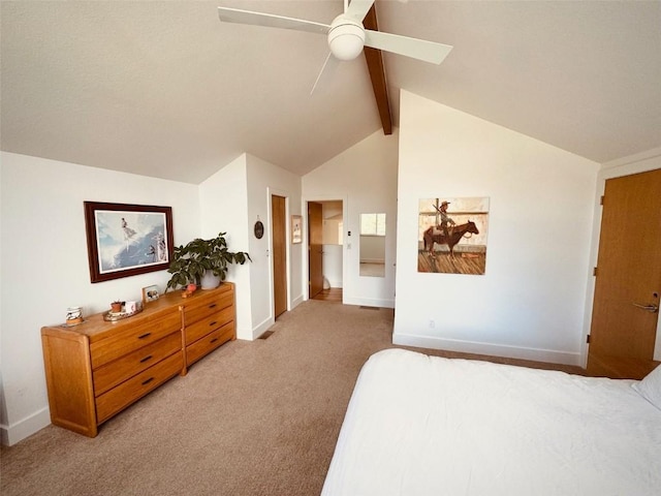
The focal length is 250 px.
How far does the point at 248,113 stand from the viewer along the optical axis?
254 cm

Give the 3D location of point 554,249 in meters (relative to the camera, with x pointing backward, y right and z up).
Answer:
(-2.74, 2.40, -0.02)

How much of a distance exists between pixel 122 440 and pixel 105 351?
631 millimetres

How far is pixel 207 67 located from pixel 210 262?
1912 mm

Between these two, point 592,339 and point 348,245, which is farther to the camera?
point 348,245

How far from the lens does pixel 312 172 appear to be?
4.98 metres

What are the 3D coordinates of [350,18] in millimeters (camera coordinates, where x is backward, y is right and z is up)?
(-1225, 97, 1104)

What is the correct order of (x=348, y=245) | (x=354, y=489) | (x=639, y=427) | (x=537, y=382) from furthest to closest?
(x=348, y=245)
(x=537, y=382)
(x=639, y=427)
(x=354, y=489)

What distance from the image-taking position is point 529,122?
2439 mm

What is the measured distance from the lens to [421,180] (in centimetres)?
305

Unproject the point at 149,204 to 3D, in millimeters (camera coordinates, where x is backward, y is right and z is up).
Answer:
(-2734, -1945, 471)

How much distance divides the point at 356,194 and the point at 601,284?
3.43 meters

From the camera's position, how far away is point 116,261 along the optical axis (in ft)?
7.90

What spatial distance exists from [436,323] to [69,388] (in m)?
3.45

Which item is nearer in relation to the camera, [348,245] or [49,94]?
[49,94]

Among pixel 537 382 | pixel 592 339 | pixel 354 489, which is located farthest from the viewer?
pixel 592 339

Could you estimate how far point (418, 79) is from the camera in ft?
8.58

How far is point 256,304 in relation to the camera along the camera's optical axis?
351cm

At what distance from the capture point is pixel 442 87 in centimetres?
256

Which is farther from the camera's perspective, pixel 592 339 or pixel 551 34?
pixel 592 339

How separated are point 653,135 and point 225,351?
4346 millimetres

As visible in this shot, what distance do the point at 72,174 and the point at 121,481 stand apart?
88.6 inches

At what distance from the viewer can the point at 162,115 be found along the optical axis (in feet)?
6.81
